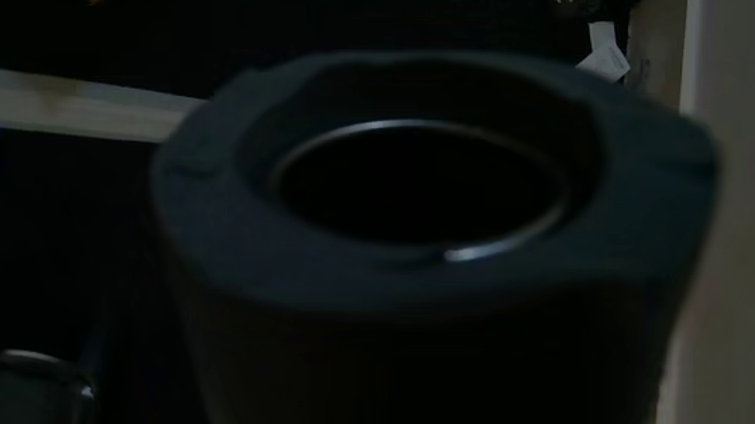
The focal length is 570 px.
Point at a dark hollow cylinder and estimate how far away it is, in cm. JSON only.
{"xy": [430, 279], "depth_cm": 5.6}
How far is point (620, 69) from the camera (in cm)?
59.4
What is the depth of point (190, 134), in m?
0.078
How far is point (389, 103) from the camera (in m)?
0.085
